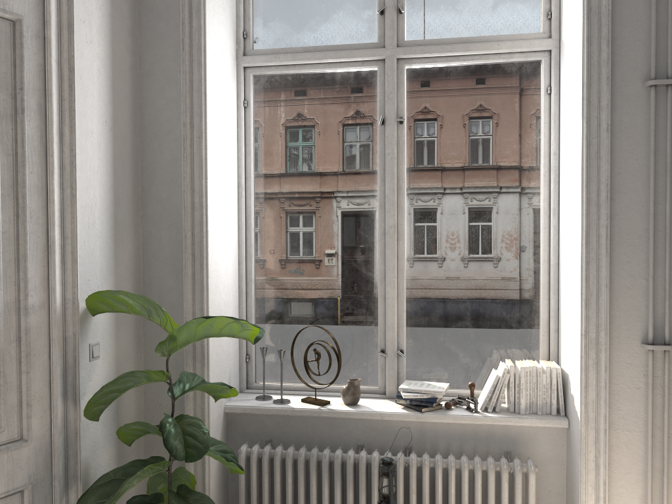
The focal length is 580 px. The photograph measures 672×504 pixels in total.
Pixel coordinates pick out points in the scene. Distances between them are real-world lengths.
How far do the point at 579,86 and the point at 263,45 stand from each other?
1.75 metres

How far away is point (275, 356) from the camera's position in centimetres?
342

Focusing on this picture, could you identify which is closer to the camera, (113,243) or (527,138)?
(113,243)

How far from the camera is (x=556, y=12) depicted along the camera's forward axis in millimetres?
3076

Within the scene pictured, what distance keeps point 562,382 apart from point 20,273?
258 centimetres

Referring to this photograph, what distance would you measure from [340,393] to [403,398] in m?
0.34

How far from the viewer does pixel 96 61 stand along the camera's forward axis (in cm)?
260

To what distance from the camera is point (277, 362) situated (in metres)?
3.42

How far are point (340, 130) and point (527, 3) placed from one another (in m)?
1.21

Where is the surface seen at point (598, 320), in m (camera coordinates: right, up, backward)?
(1.19, -0.29, -2.63)

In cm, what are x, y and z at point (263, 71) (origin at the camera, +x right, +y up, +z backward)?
(-42, 107, -336)

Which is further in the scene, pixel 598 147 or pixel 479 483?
pixel 479 483

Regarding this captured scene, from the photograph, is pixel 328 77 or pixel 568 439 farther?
pixel 328 77

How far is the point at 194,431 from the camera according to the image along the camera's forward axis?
234 centimetres

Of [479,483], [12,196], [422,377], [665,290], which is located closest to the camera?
[12,196]

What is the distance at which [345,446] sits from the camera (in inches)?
123

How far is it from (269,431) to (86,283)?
1.29 metres

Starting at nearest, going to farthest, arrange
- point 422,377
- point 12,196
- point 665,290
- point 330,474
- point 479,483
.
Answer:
point 12,196, point 665,290, point 479,483, point 330,474, point 422,377

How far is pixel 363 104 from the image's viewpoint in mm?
3298

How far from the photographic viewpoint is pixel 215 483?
303 cm

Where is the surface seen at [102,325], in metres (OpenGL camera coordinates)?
(-1.06, -0.31, -2.65)

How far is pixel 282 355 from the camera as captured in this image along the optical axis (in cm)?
319

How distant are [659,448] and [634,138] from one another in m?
1.40
